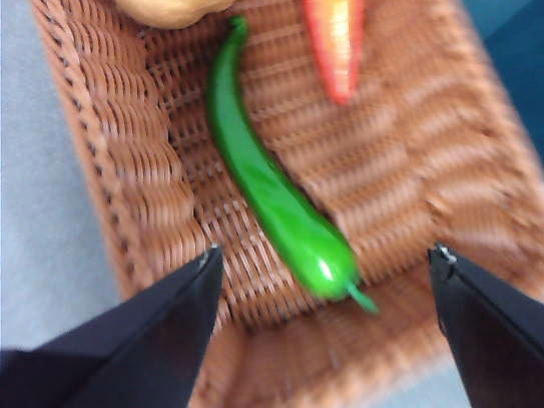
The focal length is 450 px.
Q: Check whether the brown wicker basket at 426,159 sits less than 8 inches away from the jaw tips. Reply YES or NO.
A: YES
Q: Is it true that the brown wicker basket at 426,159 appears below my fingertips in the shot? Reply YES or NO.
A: NO
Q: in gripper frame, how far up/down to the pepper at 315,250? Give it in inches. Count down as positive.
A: 1.7
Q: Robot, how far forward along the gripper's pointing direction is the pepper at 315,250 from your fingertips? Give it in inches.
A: 3.1
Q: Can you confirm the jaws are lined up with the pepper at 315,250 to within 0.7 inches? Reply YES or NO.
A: NO
